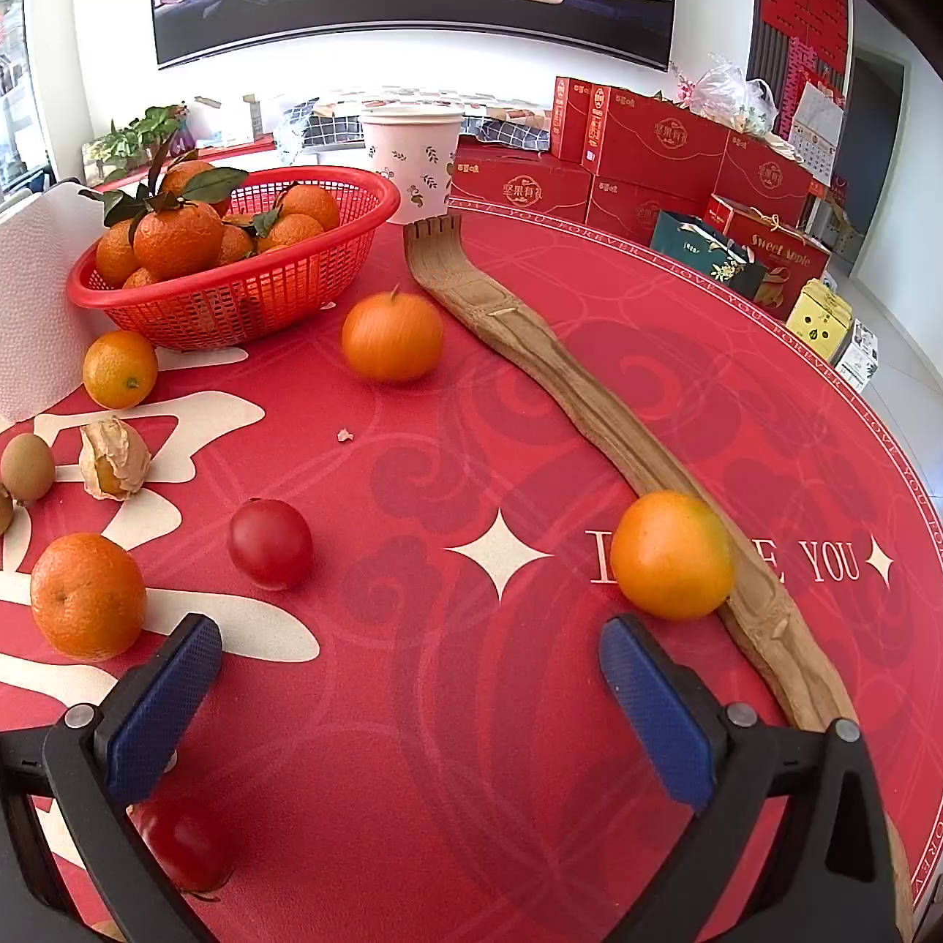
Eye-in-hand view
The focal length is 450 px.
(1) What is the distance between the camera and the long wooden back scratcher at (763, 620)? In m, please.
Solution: about 0.103 m
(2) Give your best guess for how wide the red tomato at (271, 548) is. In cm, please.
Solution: about 2.5 cm
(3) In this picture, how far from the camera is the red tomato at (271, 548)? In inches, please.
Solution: about 4.4 in
